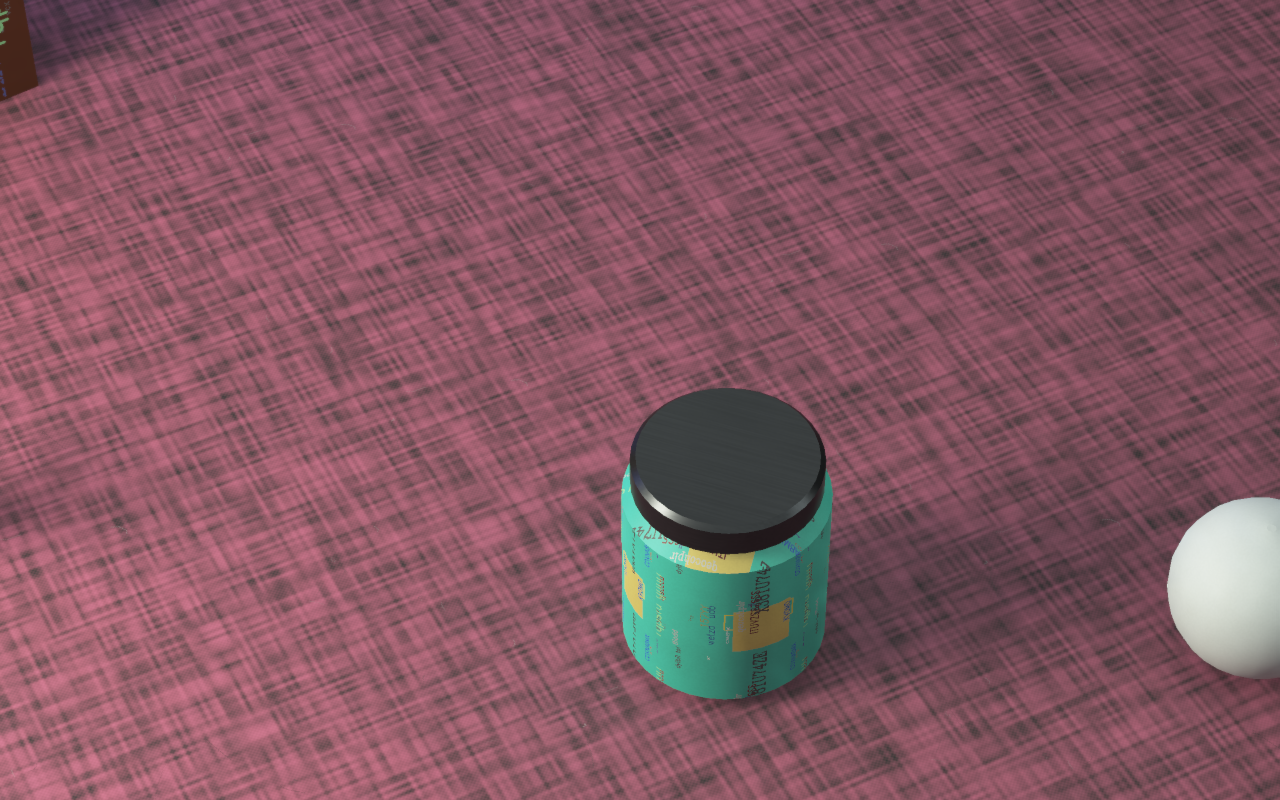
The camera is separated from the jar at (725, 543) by 1.2 m.
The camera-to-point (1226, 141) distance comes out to 1.4 m.
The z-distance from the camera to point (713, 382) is 1.4 m.
